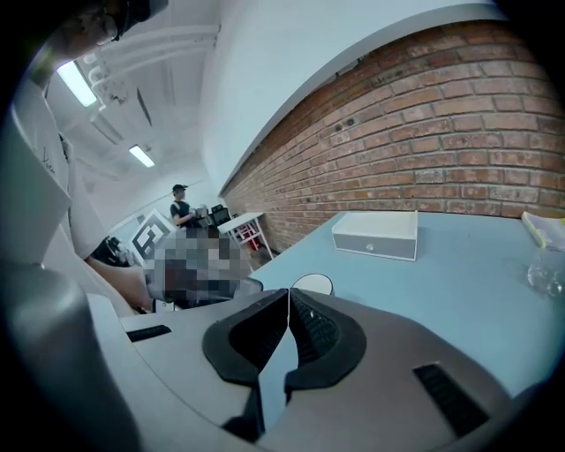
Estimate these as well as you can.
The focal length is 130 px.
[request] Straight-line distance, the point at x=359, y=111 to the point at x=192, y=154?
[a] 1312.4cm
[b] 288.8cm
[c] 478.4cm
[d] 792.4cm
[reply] [c] 478.4cm
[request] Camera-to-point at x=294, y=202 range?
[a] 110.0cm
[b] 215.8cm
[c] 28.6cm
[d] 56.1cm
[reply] [a] 110.0cm
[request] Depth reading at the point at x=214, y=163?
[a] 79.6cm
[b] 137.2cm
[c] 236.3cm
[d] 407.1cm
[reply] [c] 236.3cm
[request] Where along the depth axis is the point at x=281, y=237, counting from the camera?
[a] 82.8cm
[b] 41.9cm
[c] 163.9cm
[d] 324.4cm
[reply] [c] 163.9cm
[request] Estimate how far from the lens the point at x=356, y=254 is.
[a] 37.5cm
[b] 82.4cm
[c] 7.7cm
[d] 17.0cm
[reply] [a] 37.5cm
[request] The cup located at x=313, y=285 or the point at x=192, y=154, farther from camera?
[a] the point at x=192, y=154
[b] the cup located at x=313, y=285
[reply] [a] the point at x=192, y=154
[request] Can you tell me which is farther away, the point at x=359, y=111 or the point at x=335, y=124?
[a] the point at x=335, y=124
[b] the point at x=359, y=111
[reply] [a] the point at x=335, y=124
